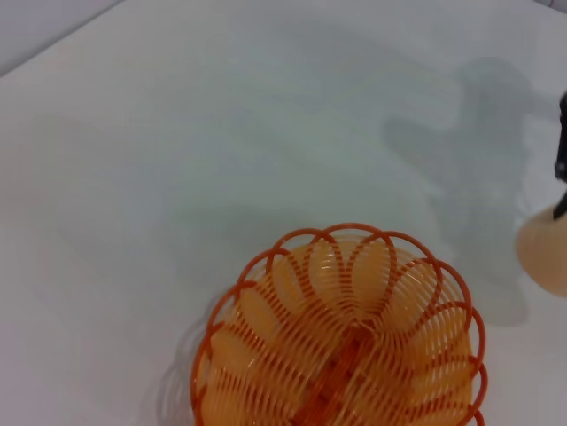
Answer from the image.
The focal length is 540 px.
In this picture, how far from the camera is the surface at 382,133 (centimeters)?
46.5 cm

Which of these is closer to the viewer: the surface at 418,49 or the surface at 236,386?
the surface at 236,386

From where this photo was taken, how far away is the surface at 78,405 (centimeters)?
27.2 cm

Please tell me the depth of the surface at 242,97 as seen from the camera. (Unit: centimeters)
45.8 cm

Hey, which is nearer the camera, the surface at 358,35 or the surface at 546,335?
the surface at 546,335

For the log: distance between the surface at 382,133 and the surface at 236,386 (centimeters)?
27.5 cm

